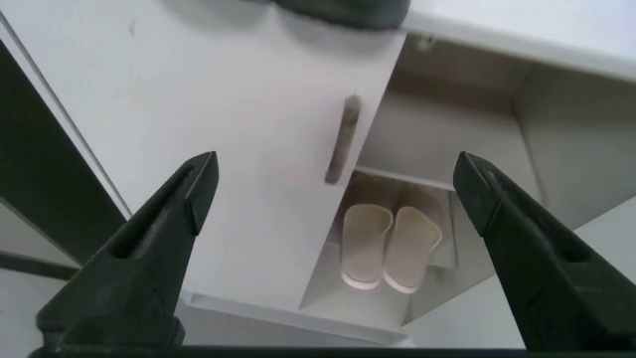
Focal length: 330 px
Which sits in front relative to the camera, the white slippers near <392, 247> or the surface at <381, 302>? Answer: The white slippers near <392, 247> is the nearer one.
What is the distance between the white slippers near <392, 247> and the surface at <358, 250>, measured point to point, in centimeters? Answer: Roughly 5.6 centimeters in a straight line.
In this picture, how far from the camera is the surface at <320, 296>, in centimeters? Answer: It's 69.9 centimeters away.
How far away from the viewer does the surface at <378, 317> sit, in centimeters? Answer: Depth: 68.5 centimeters.
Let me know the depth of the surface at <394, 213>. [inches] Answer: Looks like 23.7 inches.
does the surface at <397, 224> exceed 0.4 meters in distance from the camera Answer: Yes
